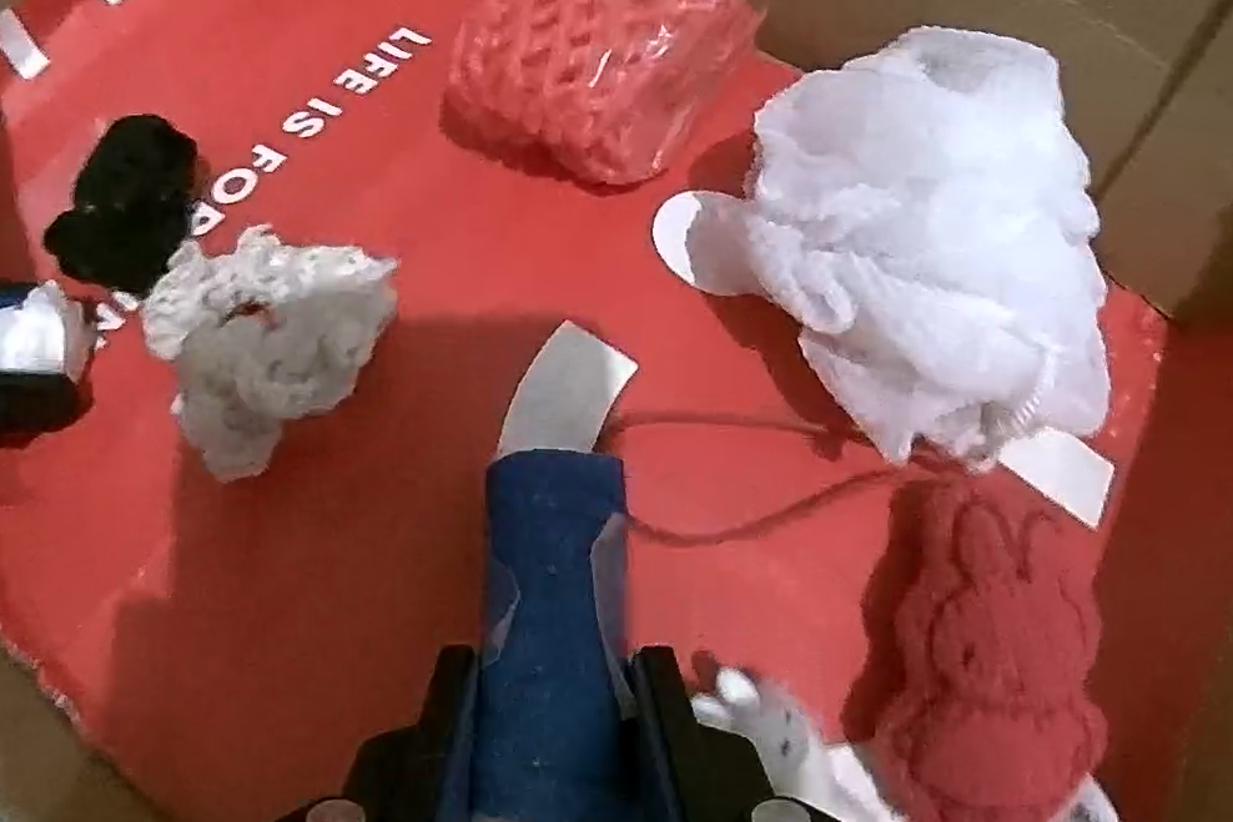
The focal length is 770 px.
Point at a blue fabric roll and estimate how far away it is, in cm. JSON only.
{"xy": [553, 645], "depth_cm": 11.6}
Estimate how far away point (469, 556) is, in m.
0.151
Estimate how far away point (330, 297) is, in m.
0.122
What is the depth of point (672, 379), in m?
0.165
